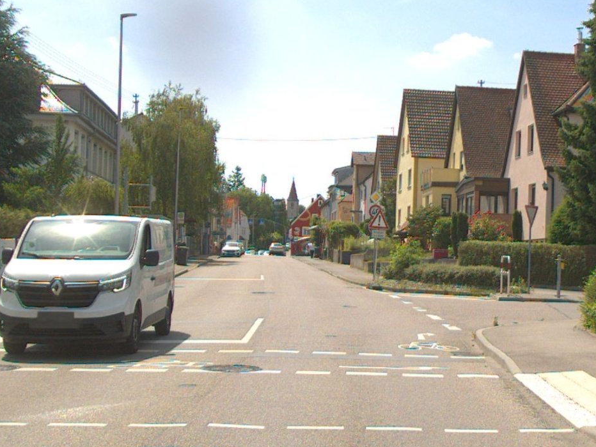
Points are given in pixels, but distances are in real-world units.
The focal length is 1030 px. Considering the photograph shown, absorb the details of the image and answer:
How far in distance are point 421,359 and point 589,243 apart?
921 inches

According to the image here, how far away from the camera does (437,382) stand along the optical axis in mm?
12636

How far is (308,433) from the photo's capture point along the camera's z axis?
8996mm

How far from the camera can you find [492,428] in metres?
9.25

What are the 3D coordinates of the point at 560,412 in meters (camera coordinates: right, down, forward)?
(2.58, 1.78, 9.97)

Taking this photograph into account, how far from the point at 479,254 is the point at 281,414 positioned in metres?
33.7

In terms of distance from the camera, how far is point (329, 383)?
40.6ft

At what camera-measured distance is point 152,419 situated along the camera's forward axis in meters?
9.80

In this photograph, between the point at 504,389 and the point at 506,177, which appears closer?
the point at 504,389

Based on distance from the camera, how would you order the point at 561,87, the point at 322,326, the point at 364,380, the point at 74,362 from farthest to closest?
the point at 561,87
the point at 322,326
the point at 74,362
the point at 364,380

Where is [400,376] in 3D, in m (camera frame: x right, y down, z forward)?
(1.31, 1.87, 13.16)

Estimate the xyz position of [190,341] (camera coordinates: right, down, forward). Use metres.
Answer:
(-1.84, 1.93, 18.00)

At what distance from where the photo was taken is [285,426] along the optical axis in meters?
9.47

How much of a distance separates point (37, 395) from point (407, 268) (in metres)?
29.9

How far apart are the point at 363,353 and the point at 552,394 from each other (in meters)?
5.09

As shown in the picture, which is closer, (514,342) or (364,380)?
(364,380)

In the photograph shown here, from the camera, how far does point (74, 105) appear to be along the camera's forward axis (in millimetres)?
67673

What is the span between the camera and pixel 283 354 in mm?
15641

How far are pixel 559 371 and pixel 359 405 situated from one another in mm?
3660

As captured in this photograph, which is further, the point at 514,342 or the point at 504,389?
the point at 514,342

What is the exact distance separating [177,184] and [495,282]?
38.2 meters

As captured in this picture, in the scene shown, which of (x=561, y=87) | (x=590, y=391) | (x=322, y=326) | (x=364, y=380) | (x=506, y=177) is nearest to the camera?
(x=590, y=391)

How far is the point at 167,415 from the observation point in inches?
392
